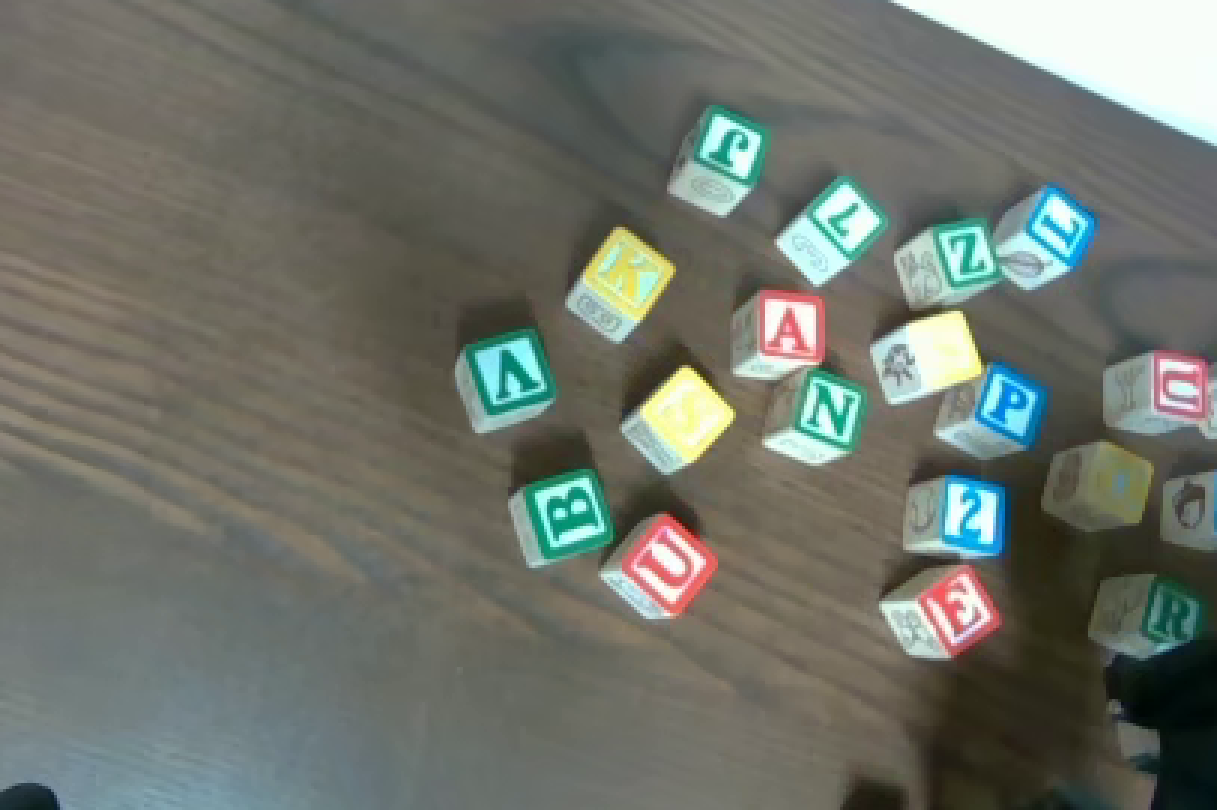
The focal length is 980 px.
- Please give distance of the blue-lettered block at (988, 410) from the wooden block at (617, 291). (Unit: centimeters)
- Estimated: 17.2cm.
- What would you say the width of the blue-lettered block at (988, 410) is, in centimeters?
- I'd estimate 3.9cm.
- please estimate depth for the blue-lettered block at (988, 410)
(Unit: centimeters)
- Maybe 42.1cm.
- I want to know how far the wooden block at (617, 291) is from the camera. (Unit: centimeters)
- Close to 39.4cm.
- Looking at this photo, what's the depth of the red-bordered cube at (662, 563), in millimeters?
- Its depth is about 380mm.
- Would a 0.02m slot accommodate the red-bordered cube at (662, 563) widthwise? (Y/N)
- N
